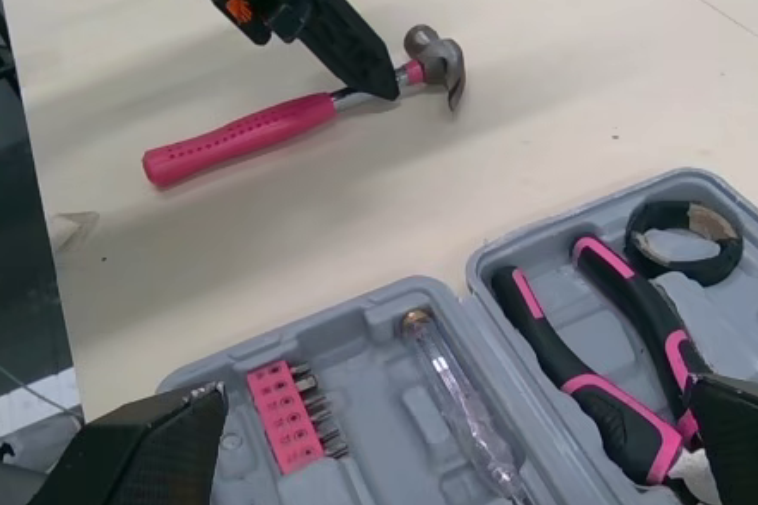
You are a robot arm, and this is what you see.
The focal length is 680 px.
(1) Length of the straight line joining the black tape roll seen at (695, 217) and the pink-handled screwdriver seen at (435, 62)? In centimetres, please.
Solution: It's about 17 cm.
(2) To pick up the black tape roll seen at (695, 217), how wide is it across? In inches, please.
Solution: Somewhere near 2 in.
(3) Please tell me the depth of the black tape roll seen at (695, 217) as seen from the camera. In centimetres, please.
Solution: I'd say 28 cm.
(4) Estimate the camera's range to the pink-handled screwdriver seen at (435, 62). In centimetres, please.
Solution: It's about 37 cm away.
